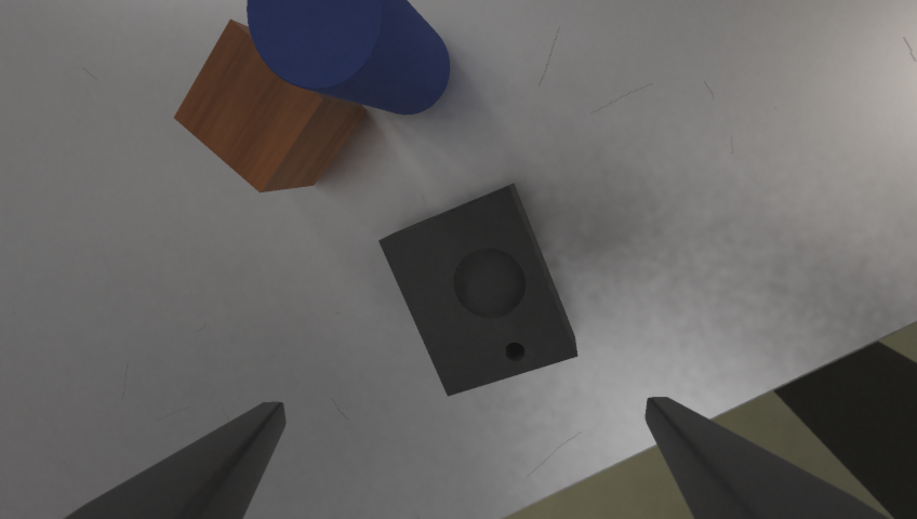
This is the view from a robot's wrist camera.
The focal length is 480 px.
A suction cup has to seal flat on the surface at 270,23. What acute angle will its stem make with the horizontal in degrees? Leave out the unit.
90
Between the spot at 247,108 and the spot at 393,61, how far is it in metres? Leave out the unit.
0.059
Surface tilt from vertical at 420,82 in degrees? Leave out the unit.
0
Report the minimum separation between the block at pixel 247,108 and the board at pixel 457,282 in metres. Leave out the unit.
0.036
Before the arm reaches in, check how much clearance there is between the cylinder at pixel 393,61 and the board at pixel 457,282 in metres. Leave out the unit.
0.036
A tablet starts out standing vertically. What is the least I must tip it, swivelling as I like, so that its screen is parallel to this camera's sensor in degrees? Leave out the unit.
74
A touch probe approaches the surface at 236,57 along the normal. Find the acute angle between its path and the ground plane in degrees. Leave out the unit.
90
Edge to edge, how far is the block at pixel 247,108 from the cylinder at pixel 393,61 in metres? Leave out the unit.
0.005
